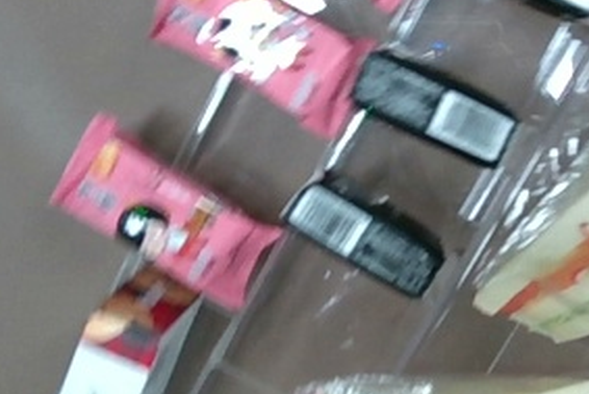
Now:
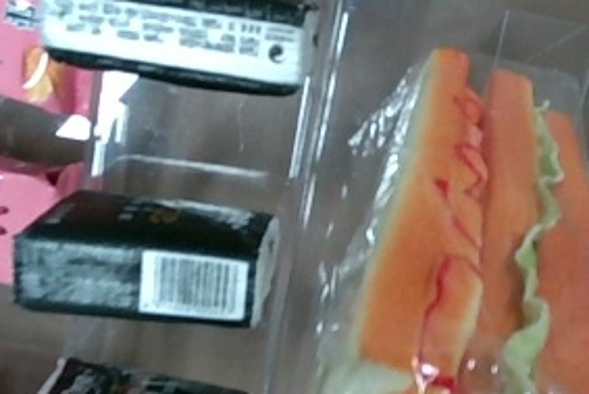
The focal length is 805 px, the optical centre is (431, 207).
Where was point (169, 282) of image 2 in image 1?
[455, 119]
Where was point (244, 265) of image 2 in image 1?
[509, 124]
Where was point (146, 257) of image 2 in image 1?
[446, 96]
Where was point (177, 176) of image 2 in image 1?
hidden
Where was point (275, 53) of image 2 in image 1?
out of view
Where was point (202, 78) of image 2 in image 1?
out of view
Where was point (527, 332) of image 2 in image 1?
out of view
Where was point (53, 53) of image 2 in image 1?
out of view
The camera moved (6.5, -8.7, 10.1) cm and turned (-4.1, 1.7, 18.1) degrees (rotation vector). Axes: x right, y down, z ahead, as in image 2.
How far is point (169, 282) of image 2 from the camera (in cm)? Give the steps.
In image 1: (455, 119)
Lens distortion: small
Without the rotation = (455, 119) rotated by (4.1, -1.7, -18.1) degrees = (394, 62)
Parallax in x = 394 − 169 = 225 px
Pixels from centre = 394 − 431 = -37 px
Depth = (focal length × move right − pixels from centre × move ahead) ÷ parallax = (805 × 6.5 − (-37) × 10.1) ÷ 225 = (5232.5 − (-373.7)) ÷ 225 = 5606.2 ÷ 225 = 24.9 cm
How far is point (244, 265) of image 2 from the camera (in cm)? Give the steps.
In image 1: (509, 124)
Lens distortion: small
Without the rotation = (509, 124) rotated by (4.1, -1.7, -18.1) degrees = (447, 50)
Parallax in y = 50 − 265 = -215 px
Pixels from centre = 50 − 207 = -157 px
Depth = (focal length × move down − pixels from centre × move ahead) ÷ parallax = (805 × (-8.7) − (-157) × 10.1) ÷ (-215) = (-7003.5 − (-1585.7)) ÷ (-215) = -5417.8 ÷ (-215) = 25.2 cm
